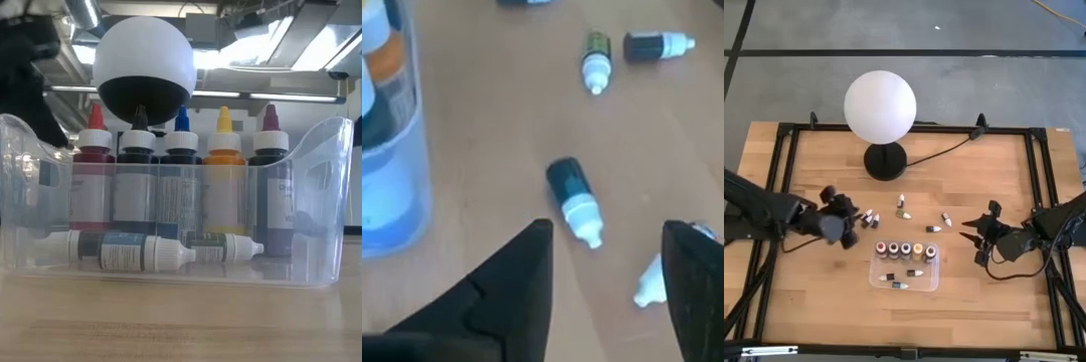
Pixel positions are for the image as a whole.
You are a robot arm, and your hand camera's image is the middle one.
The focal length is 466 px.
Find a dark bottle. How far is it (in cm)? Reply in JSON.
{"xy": [569, 196], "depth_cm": 22.9}
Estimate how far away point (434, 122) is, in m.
0.272
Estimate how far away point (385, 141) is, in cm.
16.5
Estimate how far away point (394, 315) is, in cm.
20.3
